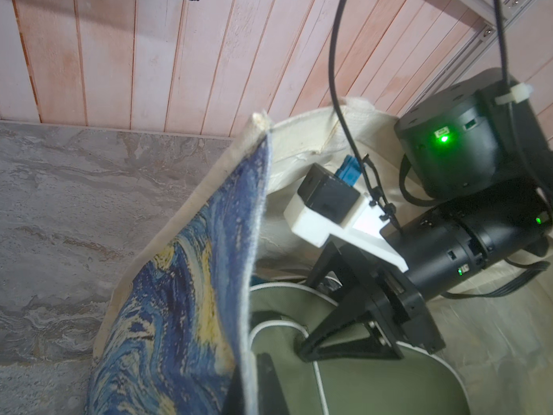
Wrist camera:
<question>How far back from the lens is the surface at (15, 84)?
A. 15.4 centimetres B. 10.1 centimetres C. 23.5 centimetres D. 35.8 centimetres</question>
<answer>D</answer>
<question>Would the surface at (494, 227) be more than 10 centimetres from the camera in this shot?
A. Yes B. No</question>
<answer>A</answer>
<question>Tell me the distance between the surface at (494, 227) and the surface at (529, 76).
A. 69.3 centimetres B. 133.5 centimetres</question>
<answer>A</answer>
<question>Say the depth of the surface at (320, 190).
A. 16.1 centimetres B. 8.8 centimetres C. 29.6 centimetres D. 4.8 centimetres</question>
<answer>A</answer>
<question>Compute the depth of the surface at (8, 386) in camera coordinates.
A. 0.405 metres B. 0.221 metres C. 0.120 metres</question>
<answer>B</answer>
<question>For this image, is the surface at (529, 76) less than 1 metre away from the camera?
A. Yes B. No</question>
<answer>A</answer>
